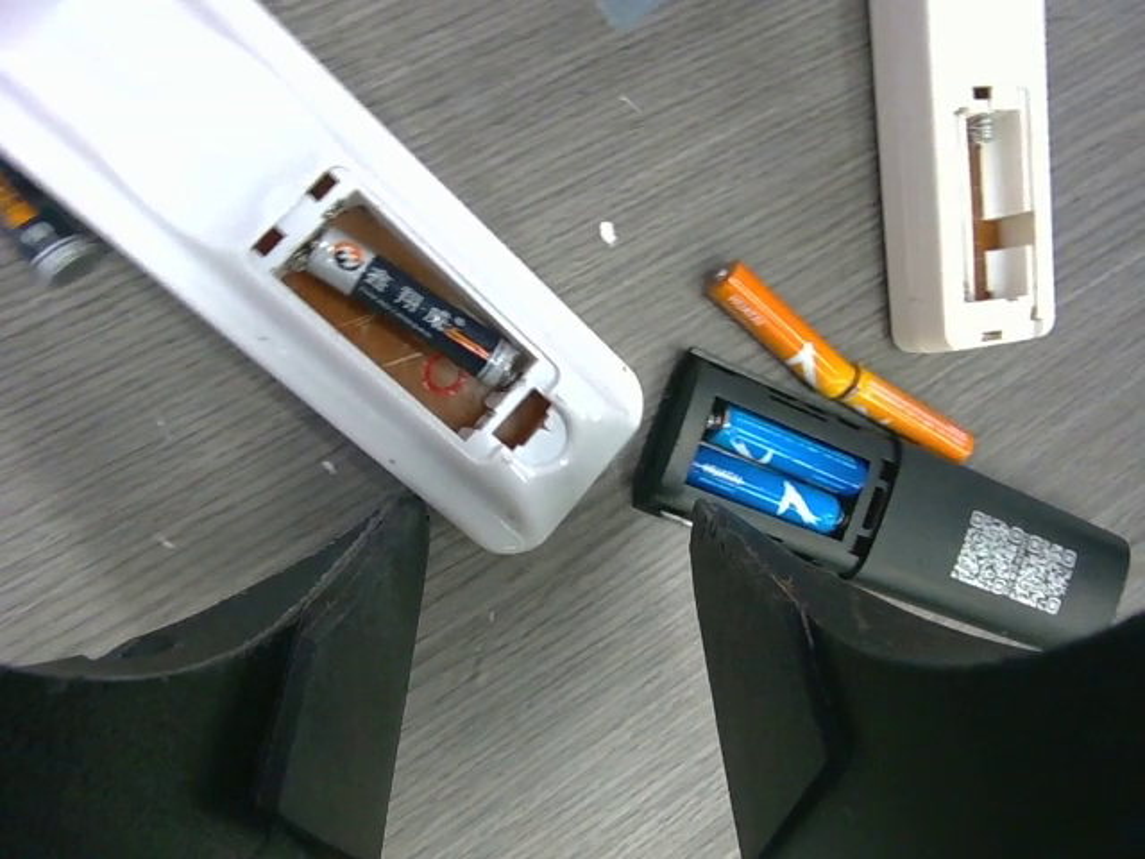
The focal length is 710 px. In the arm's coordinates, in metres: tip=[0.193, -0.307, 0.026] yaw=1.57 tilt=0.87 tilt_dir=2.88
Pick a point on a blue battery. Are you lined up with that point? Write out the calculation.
Blue battery: at (737, 430)
Spot straight below the gripper: (558, 519)
Offset right in the picture: about 0.043 m
Offset up in the picture: about 0.018 m
Picture right, in the arm's axes = (cos(yaw), sin(yaw)) = (cos(1.57), sin(1.57)) = (0.001, 1.000)
Picture up, in the arm's axes = (-sin(yaw), cos(yaw)) = (-1.000, 0.001)
Move = offset right * picture right + offset up * picture up = 0.043 * (0.001, 1.000) + 0.018 * (-1.000, 0.001) = (-0.018, 0.043) m
Target = tip + move = (0.193, -0.307) + (-0.018, 0.043) = (0.175, -0.264) m
Length of the move = sqrt((-0.018)^2 + 0.043^2) = 0.047 m
Lined up (within 0.02 m)? 0.047 >= 0.02, so no
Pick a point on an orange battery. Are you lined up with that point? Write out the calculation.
Orange battery: at (737, 290)
Spot straight below the gripper: (558, 519)
Offset right in the picture: about 0.043 m
Offset up in the picture: about 0.050 m
Picture right, in the arm's axes = (cos(yaw), sin(yaw)) = (cos(1.57), sin(1.57)) = (0.001, 1.000)
Picture up, in the arm's axes = (-sin(yaw), cos(yaw)) = (-1.000, 0.001)
Move = offset right * picture right + offset up * picture up = 0.043 * (0.001, 1.000) + 0.050 * (-1.000, 0.001) = (-0.050, 0.043) m
Target = tip + move = (0.193, -0.307) + (-0.050, 0.043) = (0.143, -0.264) m
Length of the move = sqrt((-0.050)^2 + 0.043^2) = 0.066 m
Lined up (within 0.02 m)? 0.066 >= 0.02, so no
